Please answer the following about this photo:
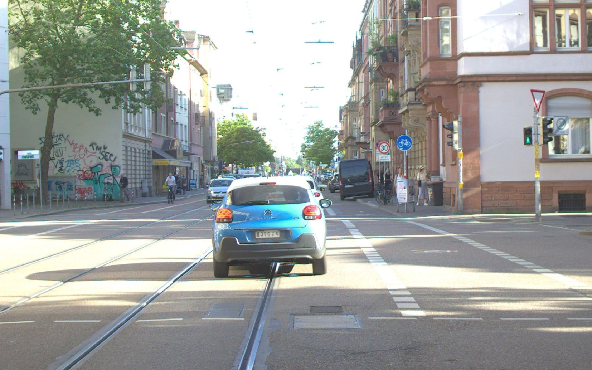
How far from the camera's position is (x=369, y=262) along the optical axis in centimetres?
2049

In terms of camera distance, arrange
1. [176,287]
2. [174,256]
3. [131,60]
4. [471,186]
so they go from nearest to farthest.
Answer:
[176,287], [174,256], [471,186], [131,60]

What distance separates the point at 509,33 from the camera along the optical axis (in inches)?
1706

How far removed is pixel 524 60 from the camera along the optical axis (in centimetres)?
4335

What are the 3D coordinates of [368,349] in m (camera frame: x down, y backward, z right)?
(1.44, -10.79, 0.64)

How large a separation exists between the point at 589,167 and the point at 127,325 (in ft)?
108

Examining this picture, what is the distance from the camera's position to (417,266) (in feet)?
64.5

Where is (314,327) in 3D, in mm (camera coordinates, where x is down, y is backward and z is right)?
(1418, -12249, 179)

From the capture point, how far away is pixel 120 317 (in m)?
13.4

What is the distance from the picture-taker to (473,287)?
639 inches

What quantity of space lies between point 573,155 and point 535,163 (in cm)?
149

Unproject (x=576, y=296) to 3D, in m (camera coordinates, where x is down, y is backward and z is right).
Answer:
(1.37, -15.14, 3.47)

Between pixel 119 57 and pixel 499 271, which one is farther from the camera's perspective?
pixel 119 57

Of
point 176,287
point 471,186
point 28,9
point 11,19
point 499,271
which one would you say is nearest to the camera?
point 176,287

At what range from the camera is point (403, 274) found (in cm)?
1808

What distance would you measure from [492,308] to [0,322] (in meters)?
5.45

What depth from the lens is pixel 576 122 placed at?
38715 millimetres

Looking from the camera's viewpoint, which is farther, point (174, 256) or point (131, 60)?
point (131, 60)

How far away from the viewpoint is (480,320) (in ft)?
42.6

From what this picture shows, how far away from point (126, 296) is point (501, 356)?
6376 mm

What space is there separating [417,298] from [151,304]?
3217mm

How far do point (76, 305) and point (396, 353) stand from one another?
5349mm
